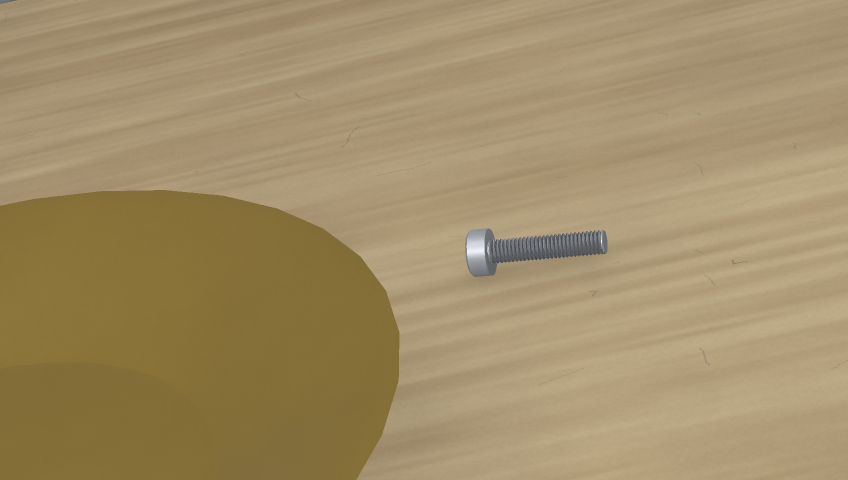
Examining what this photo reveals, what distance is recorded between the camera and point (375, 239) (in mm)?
487

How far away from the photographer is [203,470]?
0.420m

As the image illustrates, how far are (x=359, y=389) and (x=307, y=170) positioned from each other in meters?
0.125

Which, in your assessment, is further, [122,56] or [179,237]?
[122,56]

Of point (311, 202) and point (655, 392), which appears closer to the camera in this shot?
point (655, 392)

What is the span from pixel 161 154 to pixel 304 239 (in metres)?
0.103

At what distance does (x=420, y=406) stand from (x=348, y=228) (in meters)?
0.074

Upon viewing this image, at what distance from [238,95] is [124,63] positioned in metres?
0.046

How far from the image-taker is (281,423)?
41.6cm

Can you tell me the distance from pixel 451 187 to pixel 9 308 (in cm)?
9.8

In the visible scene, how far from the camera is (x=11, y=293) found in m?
0.479

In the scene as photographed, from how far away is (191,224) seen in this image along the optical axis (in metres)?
0.472

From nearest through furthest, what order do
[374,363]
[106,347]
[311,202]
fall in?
[374,363] → [106,347] → [311,202]

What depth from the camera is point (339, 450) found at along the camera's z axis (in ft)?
1.281

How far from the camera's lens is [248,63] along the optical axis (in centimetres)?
57.8

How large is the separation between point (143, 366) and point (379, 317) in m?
0.060

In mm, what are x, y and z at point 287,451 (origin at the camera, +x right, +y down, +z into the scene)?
(-24, 37, 406)

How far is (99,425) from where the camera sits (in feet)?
1.448

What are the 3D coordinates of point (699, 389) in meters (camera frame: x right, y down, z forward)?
(0.049, 0.027, 0.414)

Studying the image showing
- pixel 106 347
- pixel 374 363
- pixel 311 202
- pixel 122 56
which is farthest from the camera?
pixel 122 56

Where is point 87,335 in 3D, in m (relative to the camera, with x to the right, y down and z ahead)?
(-0.068, 0.019, 0.467)

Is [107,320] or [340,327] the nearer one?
[340,327]

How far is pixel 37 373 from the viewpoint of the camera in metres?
0.463
